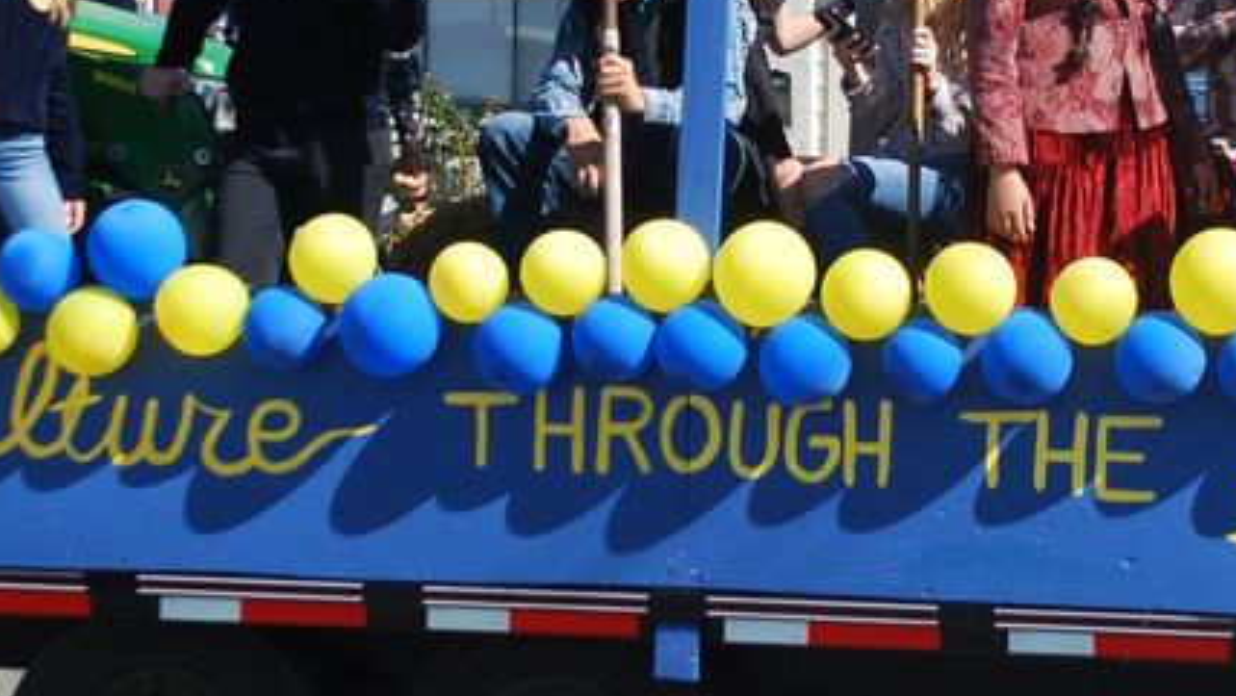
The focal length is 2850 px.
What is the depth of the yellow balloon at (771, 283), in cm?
590.2
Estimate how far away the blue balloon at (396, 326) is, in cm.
595.3
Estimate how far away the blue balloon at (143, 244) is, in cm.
607.4
